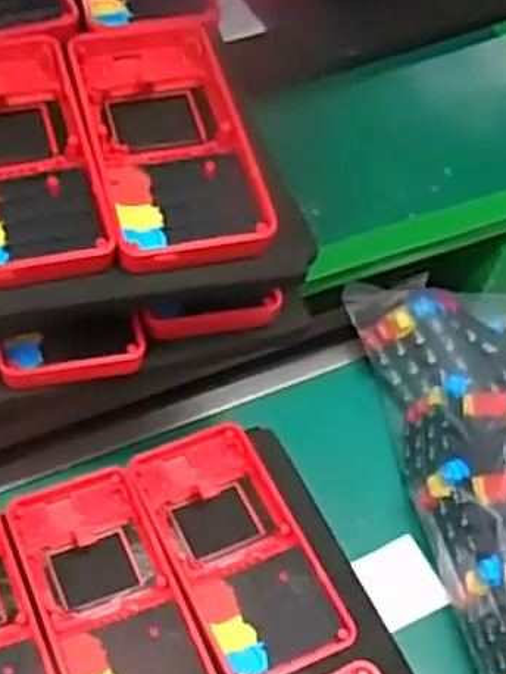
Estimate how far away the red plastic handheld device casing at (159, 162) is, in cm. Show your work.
Opposite edges: (143, 29), (205, 264)
True size ≈ 10.0 cm
Apparent size = sqrt((205 - 143)^2 + (264 - 29)^2) = 243 px
Focal length ≈ 860 px
Distance from the camera = focal length * true size / apparent size = 860 * 10.0 / 243 = 35.4 cm
